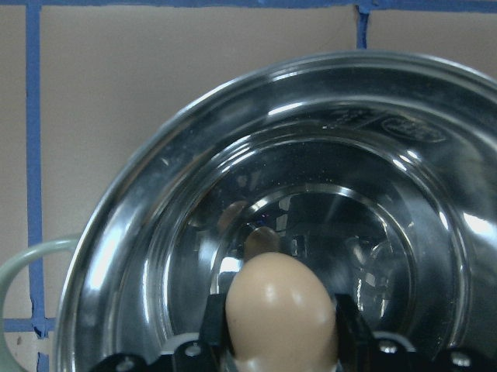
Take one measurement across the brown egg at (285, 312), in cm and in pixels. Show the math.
Real span ~ 4.2 cm
Opposite edges: (226, 312), (334, 312)
Span in the image = 334 - 226 = 108 px
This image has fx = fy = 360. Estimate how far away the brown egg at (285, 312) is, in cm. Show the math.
Distance = focal length * real span / span in the image = 360 * 4.2 / 108 = 14.0 cm
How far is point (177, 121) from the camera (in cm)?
13.3
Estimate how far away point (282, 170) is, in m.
0.226
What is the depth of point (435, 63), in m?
0.137
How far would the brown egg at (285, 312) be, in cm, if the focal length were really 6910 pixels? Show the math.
Distance = focal length * real span / span in the image = 6910 * 4.2 / 108 = 268.7 cm
